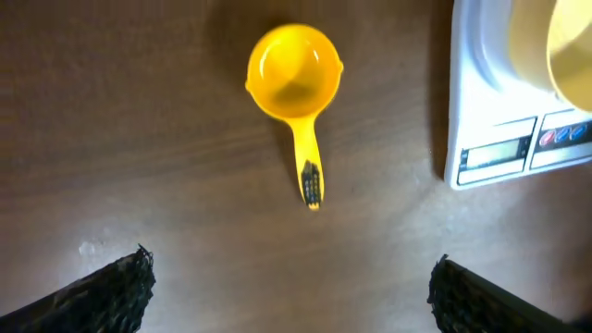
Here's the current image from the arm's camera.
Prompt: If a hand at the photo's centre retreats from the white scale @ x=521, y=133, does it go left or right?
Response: Left

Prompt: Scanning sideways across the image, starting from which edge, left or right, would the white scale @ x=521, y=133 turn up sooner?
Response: Right

